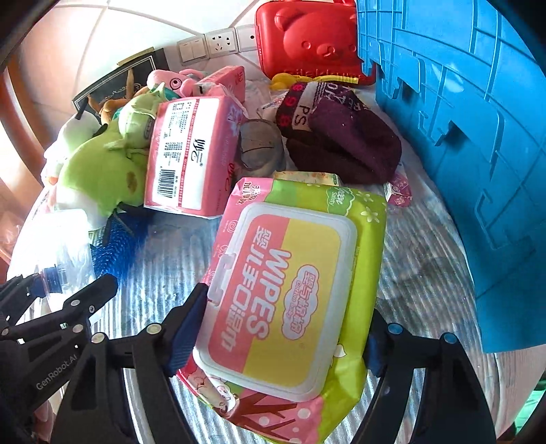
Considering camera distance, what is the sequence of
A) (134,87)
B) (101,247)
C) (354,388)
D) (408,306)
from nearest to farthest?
(354,388) → (408,306) → (101,247) → (134,87)

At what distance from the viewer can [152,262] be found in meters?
0.198

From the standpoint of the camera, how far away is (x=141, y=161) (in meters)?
0.199

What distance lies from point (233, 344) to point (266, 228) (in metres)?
0.060

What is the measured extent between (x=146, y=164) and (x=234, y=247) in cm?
17.9

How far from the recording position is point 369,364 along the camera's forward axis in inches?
2.72

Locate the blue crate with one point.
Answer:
[478, 137]

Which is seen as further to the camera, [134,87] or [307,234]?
[134,87]

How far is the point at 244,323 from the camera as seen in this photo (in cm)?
8.8

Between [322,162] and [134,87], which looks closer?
[322,162]

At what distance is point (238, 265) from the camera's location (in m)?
0.101

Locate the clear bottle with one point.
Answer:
[65, 246]

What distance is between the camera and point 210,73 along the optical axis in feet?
1.521

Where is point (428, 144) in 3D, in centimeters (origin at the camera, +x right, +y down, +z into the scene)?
(21.5, -12.1, 21.3)

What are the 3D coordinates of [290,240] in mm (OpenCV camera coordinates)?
(9, 4, 102)

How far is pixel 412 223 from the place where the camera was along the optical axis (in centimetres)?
19.4

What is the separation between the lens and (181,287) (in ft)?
0.595

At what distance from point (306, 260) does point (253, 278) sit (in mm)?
27

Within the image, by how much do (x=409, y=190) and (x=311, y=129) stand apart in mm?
134
